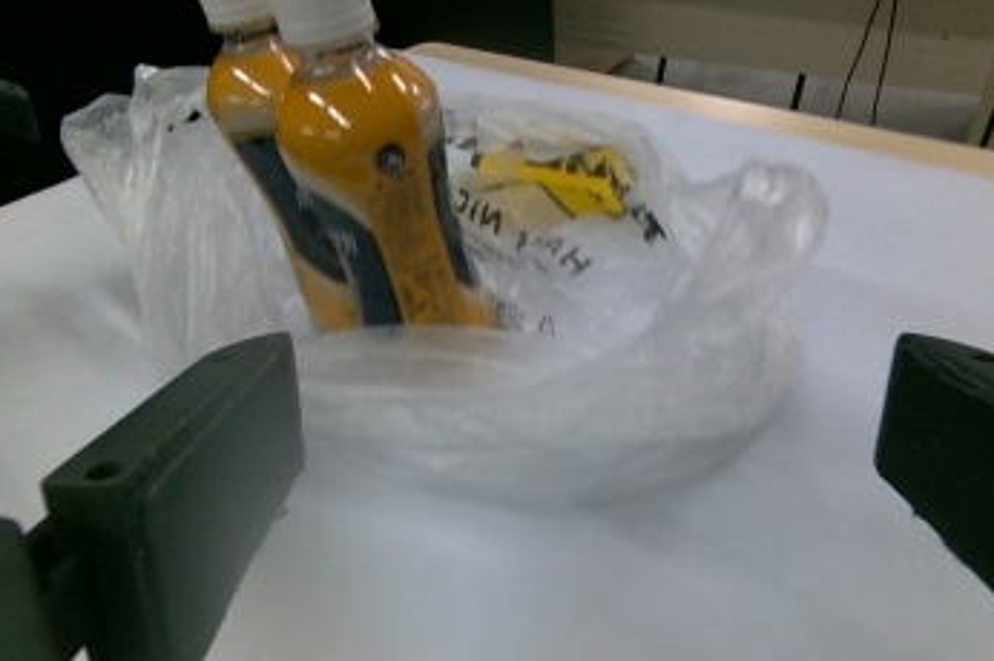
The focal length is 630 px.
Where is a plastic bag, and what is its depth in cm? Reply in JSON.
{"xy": [584, 409], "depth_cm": 24.1}
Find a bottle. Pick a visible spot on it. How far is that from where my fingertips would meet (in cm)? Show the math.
Where the fingertips would meet: pixel (579, 351), depth ≈ 11.2 cm
Bottle: pixel (360, 116), depth ≈ 20.0 cm
Forward = object depth - fingertip depth = 20.0 - 11.2 = 8.8 cm
Right of the fingertips ≈ -6.3 cm
Down from the fingertips ≈ -7.0 cm
Straight-line distance = sqrt(forward^2 + right^2 + down^2) = sqrt(8.8^2 + (-6.3)^2 + (-7.0)^2) = 12.9 cm
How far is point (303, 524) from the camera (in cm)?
23.6
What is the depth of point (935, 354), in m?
0.085
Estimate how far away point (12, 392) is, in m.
0.322
